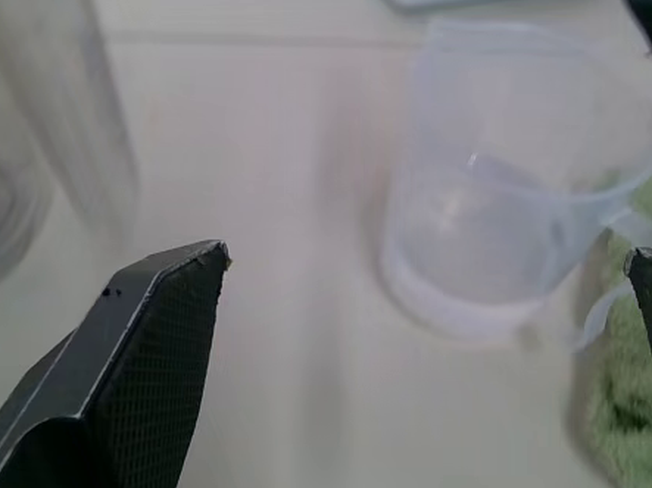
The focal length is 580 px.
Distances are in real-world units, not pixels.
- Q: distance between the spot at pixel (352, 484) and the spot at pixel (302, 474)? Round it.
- 2 cm
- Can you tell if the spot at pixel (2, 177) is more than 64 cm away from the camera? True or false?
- false
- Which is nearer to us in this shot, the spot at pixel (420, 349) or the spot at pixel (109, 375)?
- the spot at pixel (109, 375)
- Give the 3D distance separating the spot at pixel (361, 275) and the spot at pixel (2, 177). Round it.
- 18 cm
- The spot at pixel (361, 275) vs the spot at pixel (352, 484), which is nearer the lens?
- the spot at pixel (352, 484)
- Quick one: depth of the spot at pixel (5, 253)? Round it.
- 26 cm
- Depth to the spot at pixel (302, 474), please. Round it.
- 22 cm
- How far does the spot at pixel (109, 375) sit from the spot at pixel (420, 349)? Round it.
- 20 cm
